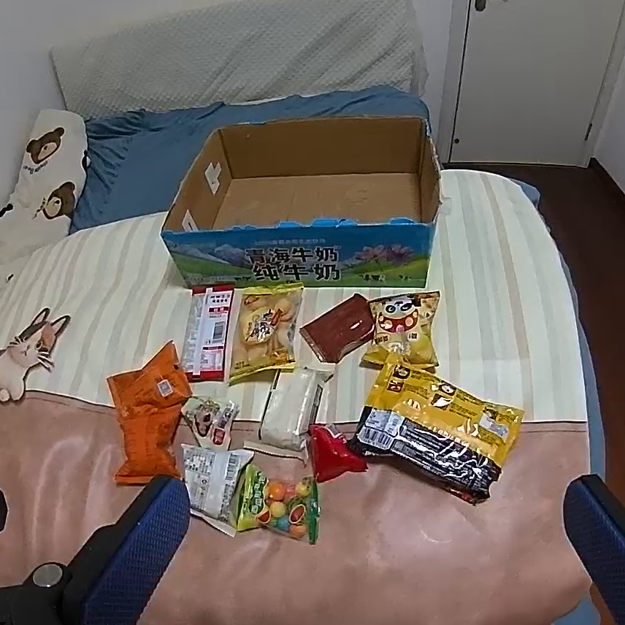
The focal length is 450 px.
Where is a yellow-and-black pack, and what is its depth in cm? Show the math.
Pixel: (439, 433)
Endpoints: (367, 397), (505, 460)
Span in pixels = sqrt((505 - 367)^2 + (460 - 397)^2) = 152 px
True span ≈ 15.6 cm
Depth = focal length * true span / span in pixels = 450 * 15.6 / 152 = 46.2 cm
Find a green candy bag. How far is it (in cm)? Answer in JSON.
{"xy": [280, 502], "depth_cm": 42.6}
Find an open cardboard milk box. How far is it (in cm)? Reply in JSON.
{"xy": [300, 259], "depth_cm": 51.6}
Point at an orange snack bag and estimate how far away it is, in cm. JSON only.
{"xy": [146, 415], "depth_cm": 46.3}
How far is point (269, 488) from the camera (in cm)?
43.4
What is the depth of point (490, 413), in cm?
45.0
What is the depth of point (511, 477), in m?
0.44
